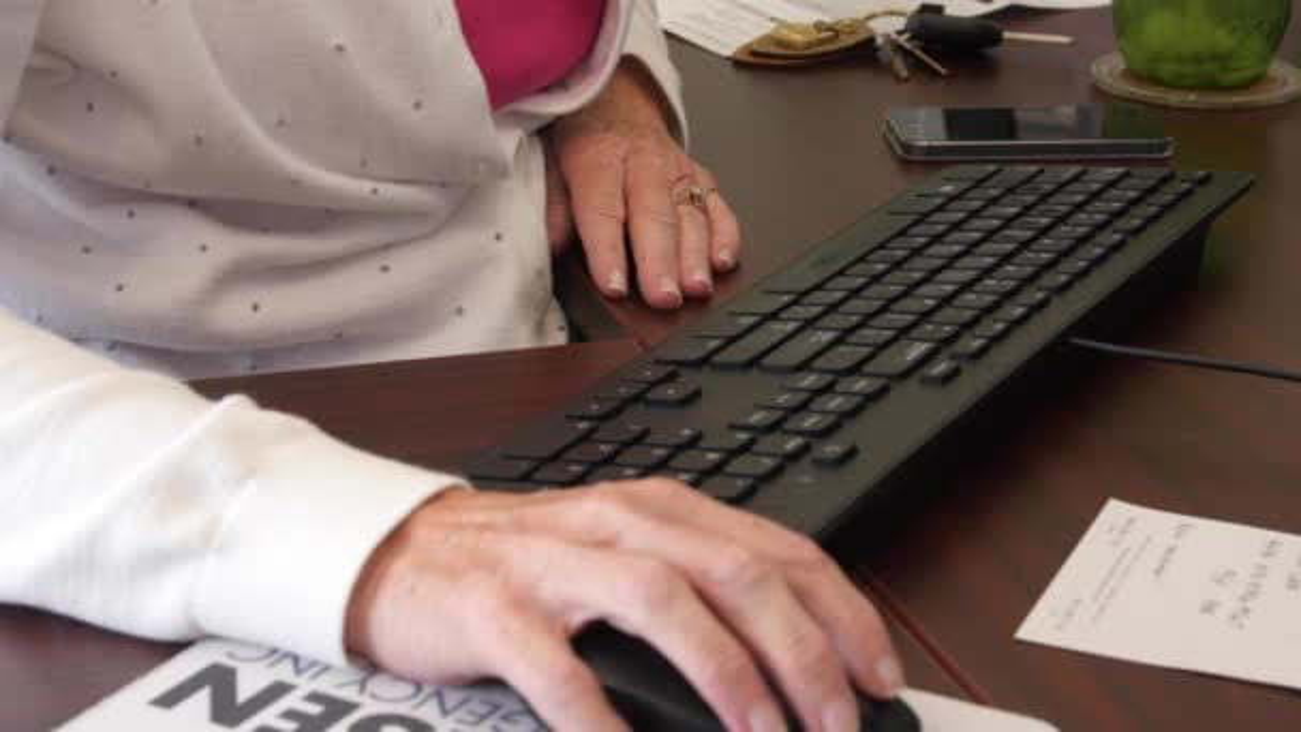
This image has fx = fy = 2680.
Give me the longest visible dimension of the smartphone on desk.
13.4 centimeters

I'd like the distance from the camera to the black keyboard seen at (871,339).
95.1 centimeters

